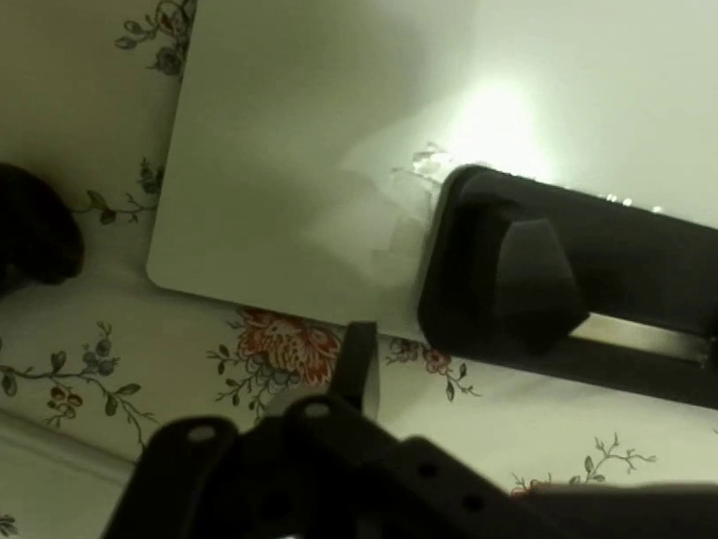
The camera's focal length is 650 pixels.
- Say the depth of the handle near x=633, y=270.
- 216 mm
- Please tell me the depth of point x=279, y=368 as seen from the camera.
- 227 mm
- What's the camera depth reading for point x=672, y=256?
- 216 mm
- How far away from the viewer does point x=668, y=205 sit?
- 219 mm
